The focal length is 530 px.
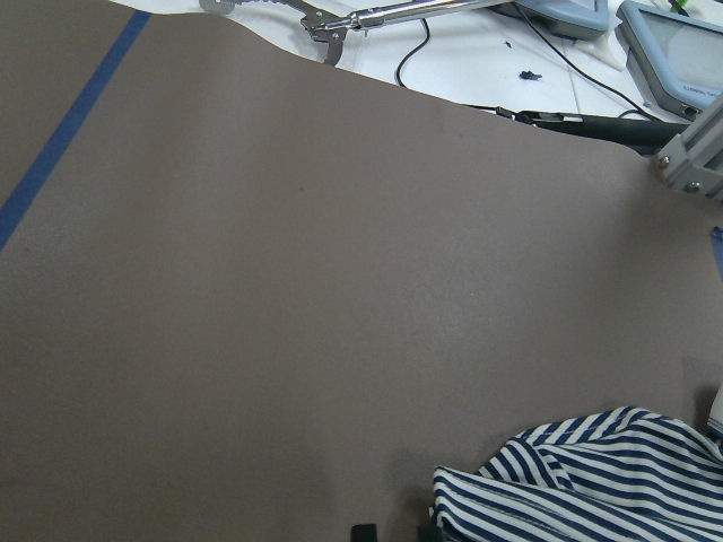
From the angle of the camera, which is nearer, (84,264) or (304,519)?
(304,519)

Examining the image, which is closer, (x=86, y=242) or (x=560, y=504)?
(x=560, y=504)

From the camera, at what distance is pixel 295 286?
250 millimetres

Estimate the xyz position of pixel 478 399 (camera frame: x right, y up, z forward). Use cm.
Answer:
(5.4, -5.8, 24.3)

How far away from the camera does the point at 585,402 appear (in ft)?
0.846

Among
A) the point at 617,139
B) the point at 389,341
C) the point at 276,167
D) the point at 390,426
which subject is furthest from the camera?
the point at 617,139

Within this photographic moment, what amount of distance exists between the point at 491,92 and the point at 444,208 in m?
0.336

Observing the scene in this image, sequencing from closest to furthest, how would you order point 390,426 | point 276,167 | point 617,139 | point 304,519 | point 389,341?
point 304,519 → point 390,426 → point 389,341 → point 276,167 → point 617,139

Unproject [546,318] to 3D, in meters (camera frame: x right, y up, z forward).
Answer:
(0.098, -0.024, 0.280)

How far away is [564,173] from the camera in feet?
1.163

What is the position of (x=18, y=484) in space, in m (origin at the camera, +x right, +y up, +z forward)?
(-0.117, -0.072, 0.177)

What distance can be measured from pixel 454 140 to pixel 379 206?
8.7cm

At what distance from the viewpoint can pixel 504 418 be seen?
0.241 meters

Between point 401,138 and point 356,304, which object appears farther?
point 401,138

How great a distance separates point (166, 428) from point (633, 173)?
346mm

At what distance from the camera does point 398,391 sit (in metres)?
0.234

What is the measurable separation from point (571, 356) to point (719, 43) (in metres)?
0.750

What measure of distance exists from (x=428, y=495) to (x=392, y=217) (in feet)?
0.475

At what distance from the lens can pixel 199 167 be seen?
275 millimetres

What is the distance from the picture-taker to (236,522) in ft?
0.620

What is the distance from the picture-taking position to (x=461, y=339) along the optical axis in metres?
0.258

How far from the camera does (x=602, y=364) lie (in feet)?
0.897

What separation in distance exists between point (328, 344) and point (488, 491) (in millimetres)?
90
